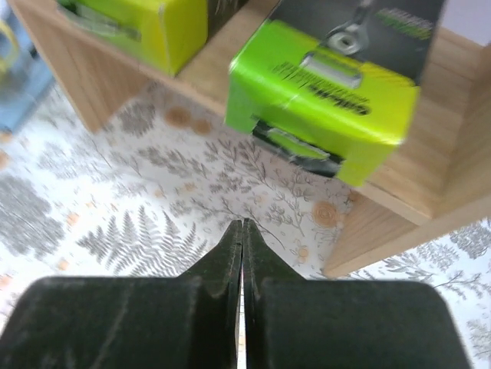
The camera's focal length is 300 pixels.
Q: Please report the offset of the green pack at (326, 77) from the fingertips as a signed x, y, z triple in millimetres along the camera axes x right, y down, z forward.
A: (45, -79, 14)
